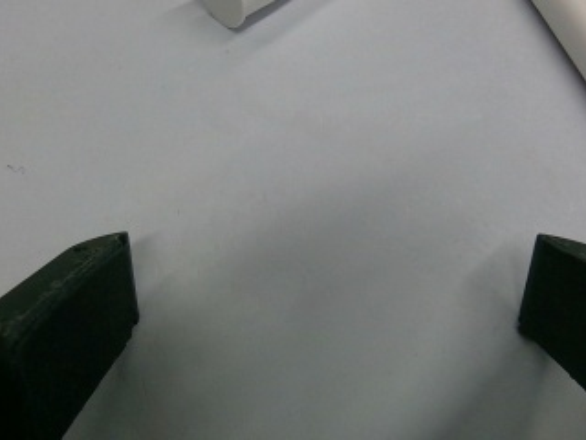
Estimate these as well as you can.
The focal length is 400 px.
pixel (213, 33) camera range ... 143 mm
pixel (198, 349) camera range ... 96 mm
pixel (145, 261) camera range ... 106 mm
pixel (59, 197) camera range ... 115 mm
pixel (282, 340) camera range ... 96 mm
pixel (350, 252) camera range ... 106 mm
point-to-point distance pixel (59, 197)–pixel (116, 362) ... 52 mm
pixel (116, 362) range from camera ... 93 mm
